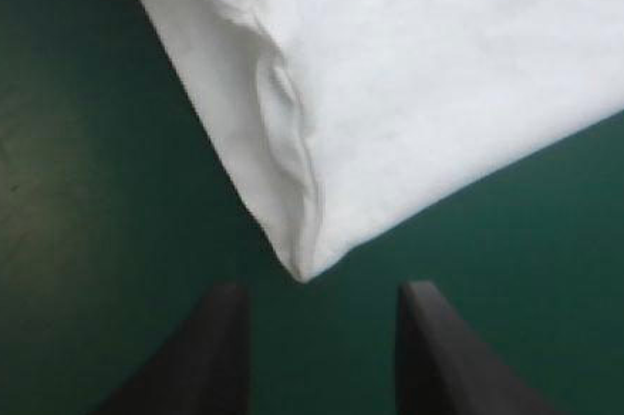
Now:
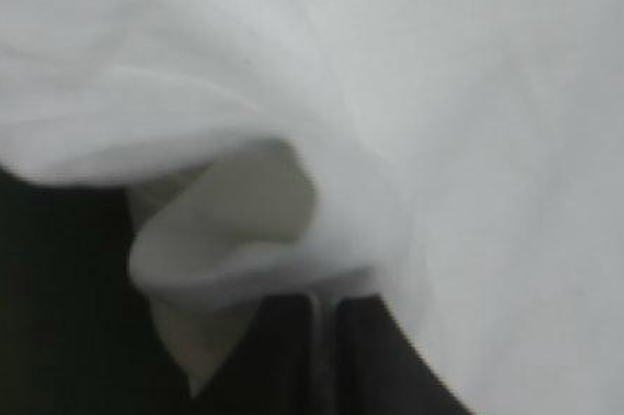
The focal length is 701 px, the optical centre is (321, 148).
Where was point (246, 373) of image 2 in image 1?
on the gripper
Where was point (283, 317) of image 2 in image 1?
on the gripper
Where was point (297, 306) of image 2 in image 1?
on the gripper
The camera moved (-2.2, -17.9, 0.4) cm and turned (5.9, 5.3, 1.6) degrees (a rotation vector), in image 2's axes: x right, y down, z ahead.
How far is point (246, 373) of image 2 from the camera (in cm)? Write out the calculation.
Match in image 1: it moves with the camera, so can't triangulate
Estimated depth ≈ 8.7 cm
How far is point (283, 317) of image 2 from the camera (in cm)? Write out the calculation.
Match in image 1: it moves with the camera, so can't triangulate
Estimated depth ≈ 10.1 cm
